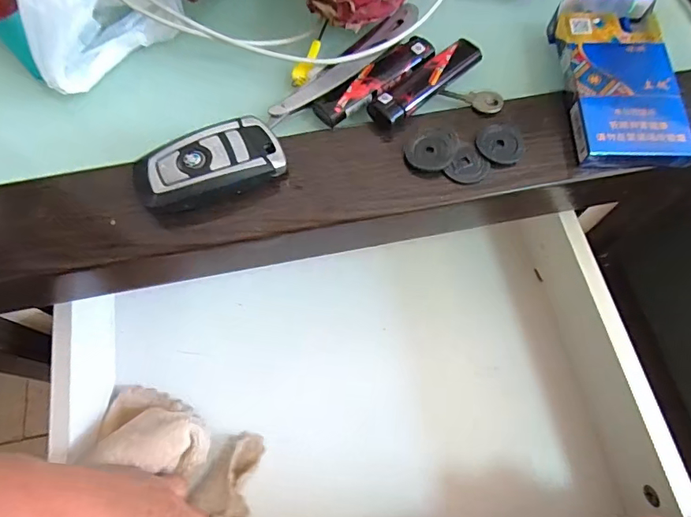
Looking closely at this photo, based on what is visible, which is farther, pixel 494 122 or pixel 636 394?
pixel 636 394

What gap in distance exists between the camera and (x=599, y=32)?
0.265 meters

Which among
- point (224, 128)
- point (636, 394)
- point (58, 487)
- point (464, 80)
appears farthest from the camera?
point (636, 394)

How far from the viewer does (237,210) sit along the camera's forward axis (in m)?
0.241

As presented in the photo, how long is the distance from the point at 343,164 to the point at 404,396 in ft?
0.666

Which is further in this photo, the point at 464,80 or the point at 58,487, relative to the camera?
the point at 464,80

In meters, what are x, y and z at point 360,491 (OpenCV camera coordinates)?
(0.011, 0.174, 0.344)

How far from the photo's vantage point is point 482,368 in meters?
0.361

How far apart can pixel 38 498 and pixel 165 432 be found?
117 mm

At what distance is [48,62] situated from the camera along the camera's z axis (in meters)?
0.253

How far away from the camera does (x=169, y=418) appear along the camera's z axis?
1.054ft

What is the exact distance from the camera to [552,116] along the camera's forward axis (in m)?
0.259

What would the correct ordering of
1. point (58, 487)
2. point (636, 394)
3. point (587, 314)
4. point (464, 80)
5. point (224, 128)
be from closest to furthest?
point (58, 487)
point (224, 128)
point (464, 80)
point (636, 394)
point (587, 314)

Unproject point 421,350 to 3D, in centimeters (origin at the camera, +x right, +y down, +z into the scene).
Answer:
(6.2, 7.4, 37.3)

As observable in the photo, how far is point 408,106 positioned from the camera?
0.840ft

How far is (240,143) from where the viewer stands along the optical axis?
0.784 ft

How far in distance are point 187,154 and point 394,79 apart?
0.408 feet

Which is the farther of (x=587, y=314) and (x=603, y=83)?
(x=587, y=314)

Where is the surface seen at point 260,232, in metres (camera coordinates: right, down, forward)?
(-0.044, -0.014, 0.237)

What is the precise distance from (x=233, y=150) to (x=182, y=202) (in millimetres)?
37

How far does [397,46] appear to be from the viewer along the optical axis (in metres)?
0.275

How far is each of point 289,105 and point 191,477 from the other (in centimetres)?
26.7

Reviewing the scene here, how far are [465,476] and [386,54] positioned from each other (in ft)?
0.969
